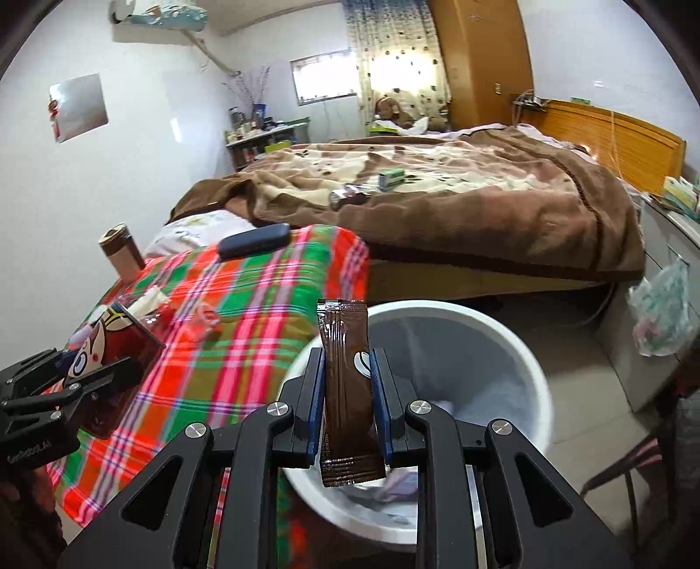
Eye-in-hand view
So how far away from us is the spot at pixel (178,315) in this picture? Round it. 35 cm
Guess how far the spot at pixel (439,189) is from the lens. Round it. 75 cm
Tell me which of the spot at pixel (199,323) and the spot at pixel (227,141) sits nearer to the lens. the spot at pixel (199,323)
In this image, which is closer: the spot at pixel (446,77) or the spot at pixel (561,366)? the spot at pixel (561,366)
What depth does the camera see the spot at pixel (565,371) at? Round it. 62 cm
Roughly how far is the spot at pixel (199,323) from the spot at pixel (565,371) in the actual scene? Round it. 98 cm
